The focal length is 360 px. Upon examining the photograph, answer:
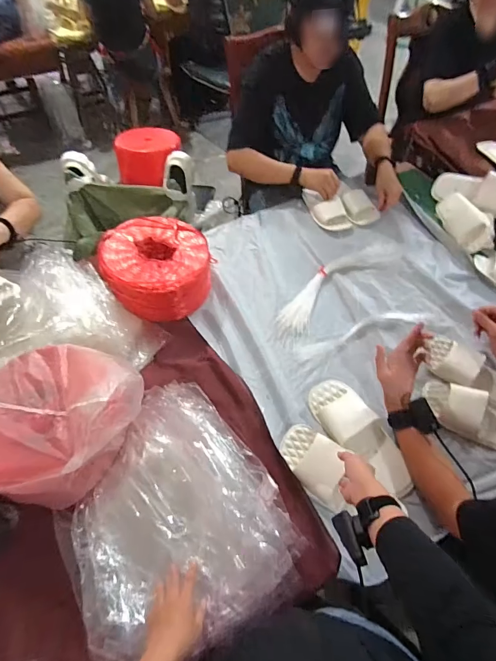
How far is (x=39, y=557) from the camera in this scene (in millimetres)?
638

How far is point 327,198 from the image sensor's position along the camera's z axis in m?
1.082

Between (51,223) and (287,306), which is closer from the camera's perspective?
(287,306)

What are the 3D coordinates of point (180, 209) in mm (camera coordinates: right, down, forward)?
(-226, -403, 1214)

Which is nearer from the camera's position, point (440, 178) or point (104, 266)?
point (104, 266)

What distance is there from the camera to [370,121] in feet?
4.097

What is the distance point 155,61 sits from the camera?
6.485 ft

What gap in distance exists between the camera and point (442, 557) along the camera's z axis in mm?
414

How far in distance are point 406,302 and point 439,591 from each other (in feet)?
2.252

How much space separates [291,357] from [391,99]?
1.278 m

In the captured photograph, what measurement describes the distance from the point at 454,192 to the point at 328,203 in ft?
1.217

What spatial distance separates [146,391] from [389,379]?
1.635 ft

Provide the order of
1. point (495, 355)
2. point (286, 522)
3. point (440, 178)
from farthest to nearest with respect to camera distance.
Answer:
1. point (440, 178)
2. point (495, 355)
3. point (286, 522)

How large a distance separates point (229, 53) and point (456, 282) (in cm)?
100.2

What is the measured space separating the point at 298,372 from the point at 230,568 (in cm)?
41.1

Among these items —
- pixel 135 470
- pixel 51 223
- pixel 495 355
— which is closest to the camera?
pixel 135 470

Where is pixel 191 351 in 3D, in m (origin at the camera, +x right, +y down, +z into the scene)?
(-0.132, 0.050, 0.859)

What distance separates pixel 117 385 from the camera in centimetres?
62.3

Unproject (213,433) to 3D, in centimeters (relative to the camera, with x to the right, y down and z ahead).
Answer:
(-6.8, 20.2, 71.5)

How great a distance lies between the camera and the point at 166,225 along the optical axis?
101.7 centimetres

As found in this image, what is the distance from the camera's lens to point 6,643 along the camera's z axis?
1.904 ft

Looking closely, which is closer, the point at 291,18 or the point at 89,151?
the point at 291,18

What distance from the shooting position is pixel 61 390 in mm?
684
